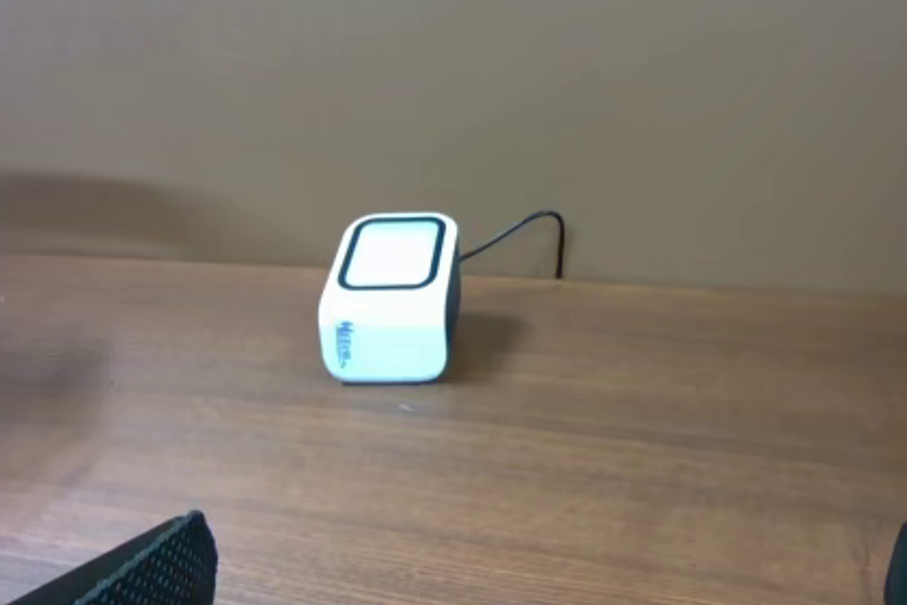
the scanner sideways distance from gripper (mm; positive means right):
-112
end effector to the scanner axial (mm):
368
